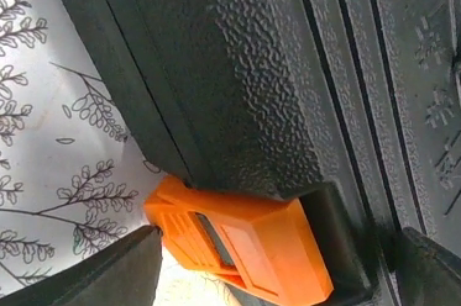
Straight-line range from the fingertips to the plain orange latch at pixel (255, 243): 1.3in.
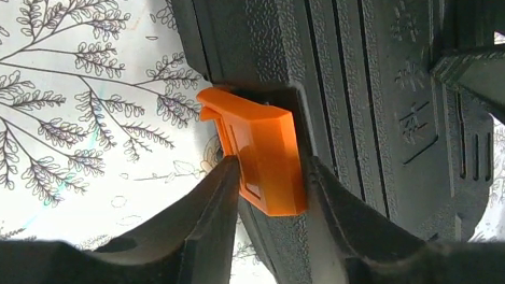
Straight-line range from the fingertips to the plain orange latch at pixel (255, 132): 0.9in.
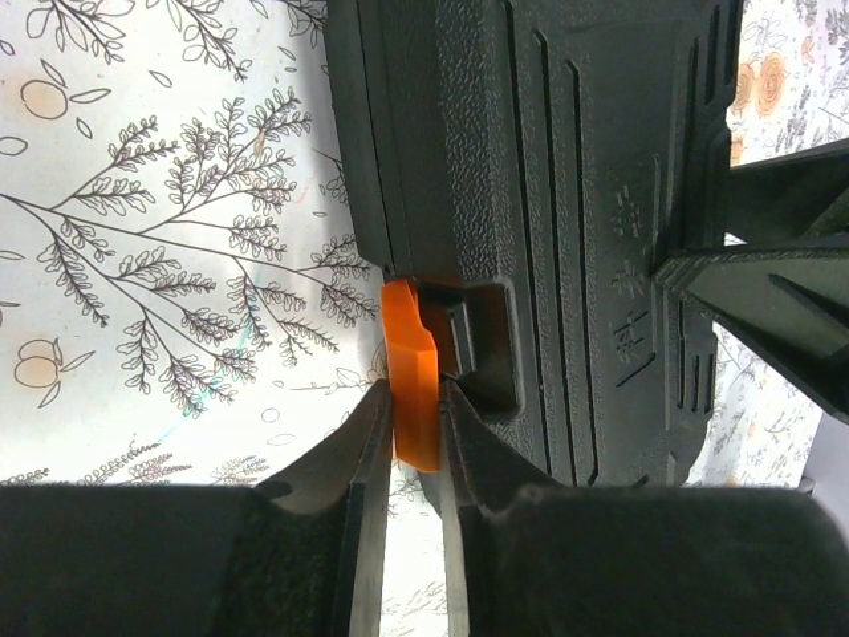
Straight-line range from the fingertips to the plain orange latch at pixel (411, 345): 1.0in.
